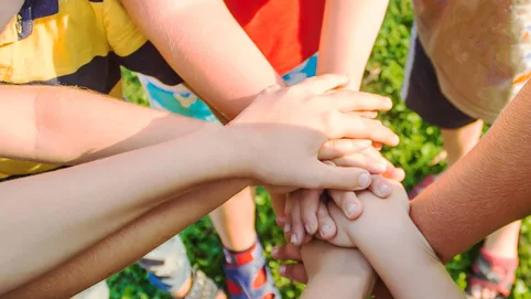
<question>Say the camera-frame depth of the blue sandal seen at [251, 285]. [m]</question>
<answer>That's 1.60 meters.</answer>
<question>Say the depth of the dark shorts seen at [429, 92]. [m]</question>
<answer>That's 1.43 meters.</answer>
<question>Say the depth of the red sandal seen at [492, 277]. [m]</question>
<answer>That's 1.60 meters.</answer>
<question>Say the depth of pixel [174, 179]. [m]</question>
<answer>That's 1.05 meters.</answer>
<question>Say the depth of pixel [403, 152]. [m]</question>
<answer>That's 1.78 meters.</answer>
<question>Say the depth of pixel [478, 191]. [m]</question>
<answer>That's 1.10 meters.</answer>
